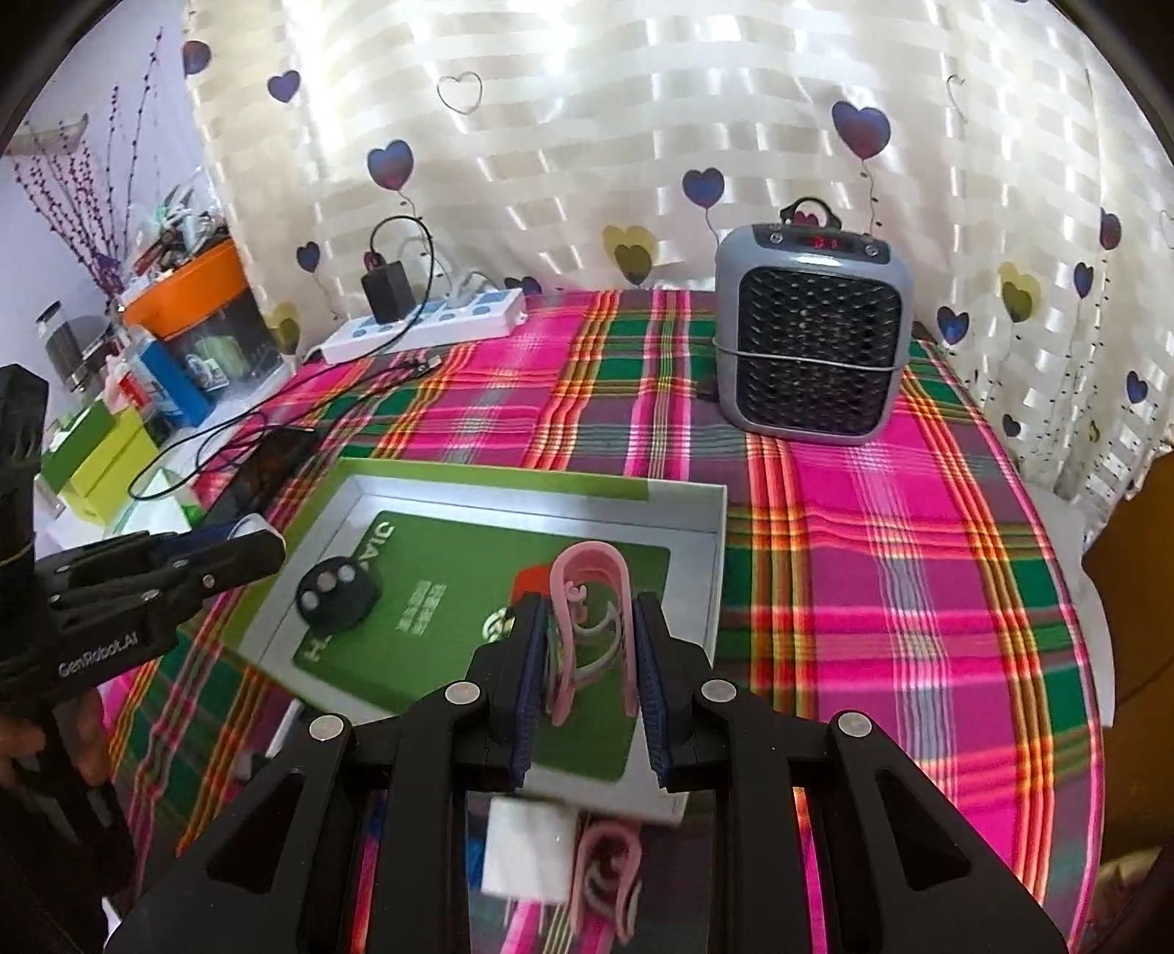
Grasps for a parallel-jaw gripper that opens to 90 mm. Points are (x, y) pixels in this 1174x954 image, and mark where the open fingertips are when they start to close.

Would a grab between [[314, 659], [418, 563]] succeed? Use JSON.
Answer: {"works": false, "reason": "slips"}

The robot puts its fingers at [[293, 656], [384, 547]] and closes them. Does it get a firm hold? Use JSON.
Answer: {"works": true}

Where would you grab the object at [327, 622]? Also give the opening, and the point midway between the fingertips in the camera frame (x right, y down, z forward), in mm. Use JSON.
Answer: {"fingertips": [[297, 647], [382, 556]], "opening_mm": 74, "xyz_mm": [-136, 60, 220]}

